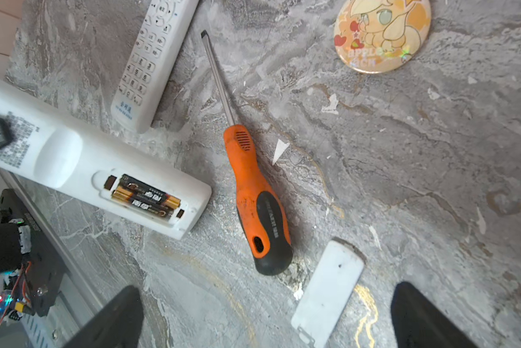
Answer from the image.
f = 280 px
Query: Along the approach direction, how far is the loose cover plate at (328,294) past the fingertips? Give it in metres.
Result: 0.059
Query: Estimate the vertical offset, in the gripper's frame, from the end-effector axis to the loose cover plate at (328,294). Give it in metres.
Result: down: 0.078
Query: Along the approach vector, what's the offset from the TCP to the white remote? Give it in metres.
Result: 0.106
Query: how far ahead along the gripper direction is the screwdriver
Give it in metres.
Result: 0.086
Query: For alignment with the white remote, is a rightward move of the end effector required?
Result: no
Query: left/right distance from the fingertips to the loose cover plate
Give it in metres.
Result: right: 0.043
